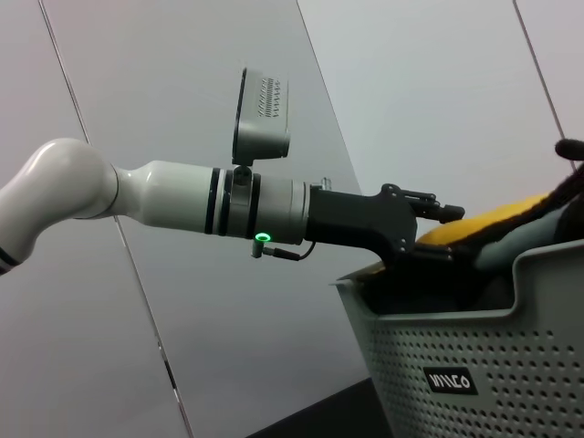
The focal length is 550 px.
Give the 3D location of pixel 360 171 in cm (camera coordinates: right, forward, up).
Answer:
(10.7, 94.0, 8.5)

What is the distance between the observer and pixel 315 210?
17.79 inches

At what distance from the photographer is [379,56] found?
2.673 feet

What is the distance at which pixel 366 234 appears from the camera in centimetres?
45.3

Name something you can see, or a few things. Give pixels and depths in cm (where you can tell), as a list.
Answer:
- pale grey wall (411, 92): 77.9 cm
- box (474, 364): 40.7 cm
- towel (497, 224)

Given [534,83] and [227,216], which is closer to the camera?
[227,216]

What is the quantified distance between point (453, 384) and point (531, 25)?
1.293 ft

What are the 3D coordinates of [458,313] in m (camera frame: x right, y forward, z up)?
(0.116, 0.402, -0.067)

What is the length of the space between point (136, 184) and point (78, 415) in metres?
0.42

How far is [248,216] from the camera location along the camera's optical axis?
448 mm

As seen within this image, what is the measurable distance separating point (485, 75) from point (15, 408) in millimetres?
704

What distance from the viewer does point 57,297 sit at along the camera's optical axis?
2.390ft

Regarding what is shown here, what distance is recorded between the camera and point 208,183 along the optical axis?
0.45 metres

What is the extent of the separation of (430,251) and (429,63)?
0.37m

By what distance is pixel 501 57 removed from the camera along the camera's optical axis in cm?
63.8

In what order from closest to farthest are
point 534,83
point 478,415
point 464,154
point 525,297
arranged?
point 525,297 < point 478,415 < point 534,83 < point 464,154

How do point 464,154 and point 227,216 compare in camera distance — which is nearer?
point 227,216

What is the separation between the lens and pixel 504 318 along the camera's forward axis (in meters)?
0.36
